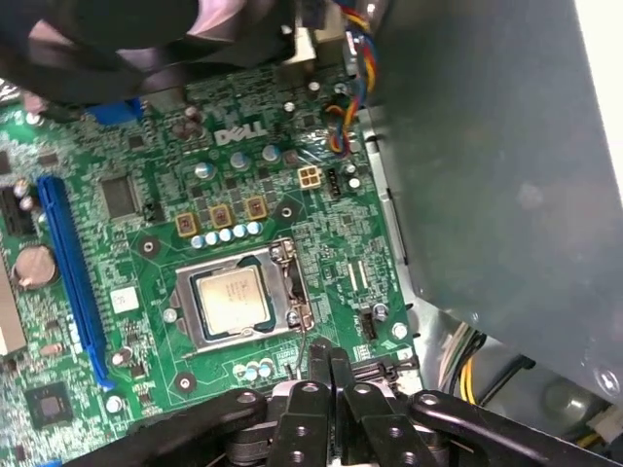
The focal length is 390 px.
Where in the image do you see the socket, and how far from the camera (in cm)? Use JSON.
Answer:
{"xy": [289, 293], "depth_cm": 20.4}

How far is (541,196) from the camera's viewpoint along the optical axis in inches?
3.42

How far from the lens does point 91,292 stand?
0.20 meters

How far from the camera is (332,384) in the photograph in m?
0.12

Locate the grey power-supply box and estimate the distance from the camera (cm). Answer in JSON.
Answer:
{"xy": [487, 165], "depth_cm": 10.8}

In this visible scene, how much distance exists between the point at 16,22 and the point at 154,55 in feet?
0.15

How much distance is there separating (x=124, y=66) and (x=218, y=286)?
10.8cm

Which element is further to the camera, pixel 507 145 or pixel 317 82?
pixel 317 82

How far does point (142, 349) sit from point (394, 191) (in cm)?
15.9

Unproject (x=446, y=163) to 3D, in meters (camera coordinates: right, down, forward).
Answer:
(0.048, -0.027, 0.134)

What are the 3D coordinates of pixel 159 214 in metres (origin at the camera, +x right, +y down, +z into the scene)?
(-0.079, -0.014, 0.202)

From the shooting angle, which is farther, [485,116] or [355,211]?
[355,211]

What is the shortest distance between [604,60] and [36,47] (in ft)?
0.50

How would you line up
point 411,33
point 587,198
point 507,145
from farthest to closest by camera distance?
point 411,33
point 507,145
point 587,198

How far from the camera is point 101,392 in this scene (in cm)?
20.4

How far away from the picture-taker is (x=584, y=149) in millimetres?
71

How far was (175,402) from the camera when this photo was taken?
0.675 feet

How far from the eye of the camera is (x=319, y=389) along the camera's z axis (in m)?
0.11

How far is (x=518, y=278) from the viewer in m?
0.11
